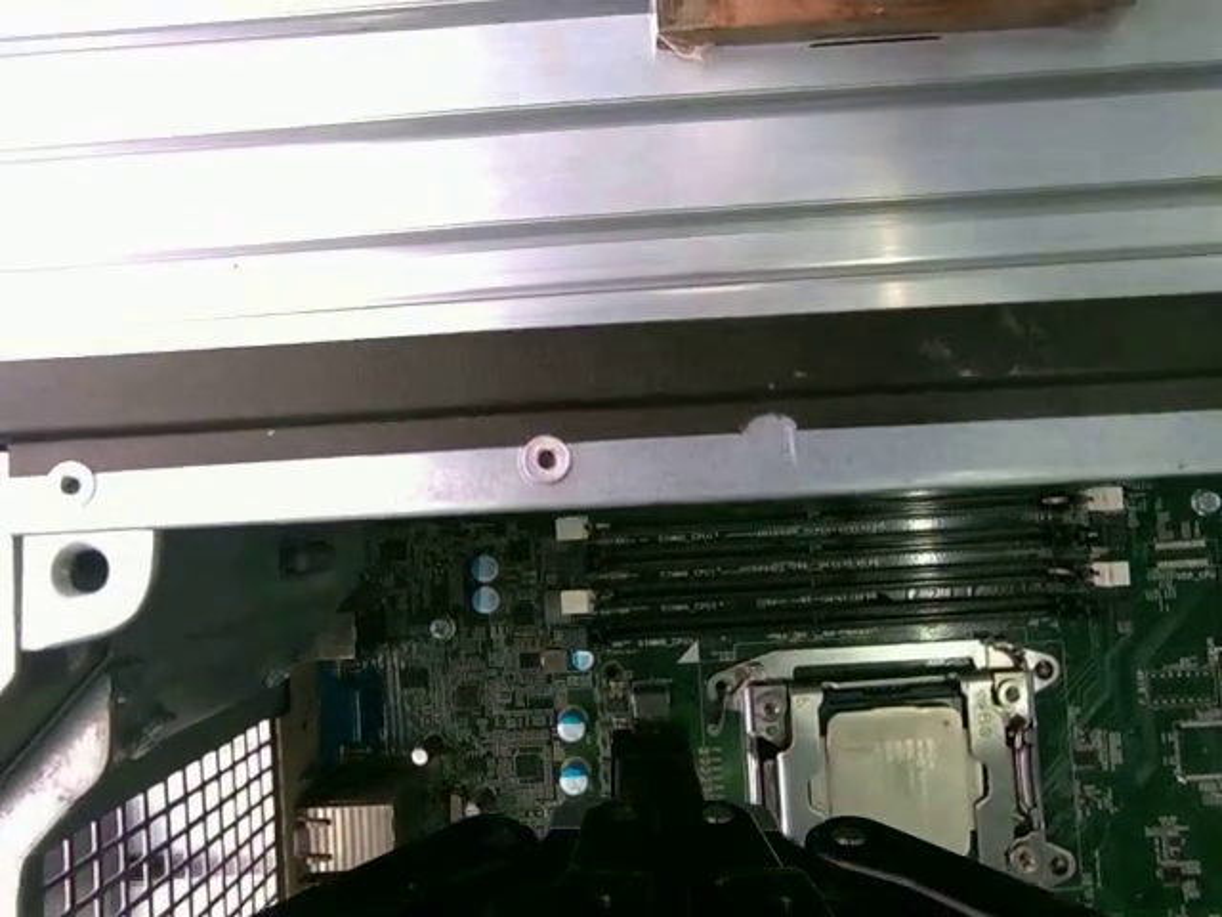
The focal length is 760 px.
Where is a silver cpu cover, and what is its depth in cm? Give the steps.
Location: (909, 736)
Endpoints: (748, 776), (1038, 760)
Size in the image = √((1038 - 748)² + (776 - 760)²) = 290 px
Physical size ≈ 8.3 cm
Distance from the camera = focal length · physical size / size in the image = 760 · 8.3 / 290 = 21.8 cm
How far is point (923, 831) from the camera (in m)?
0.210
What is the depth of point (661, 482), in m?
0.077
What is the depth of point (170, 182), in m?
0.257
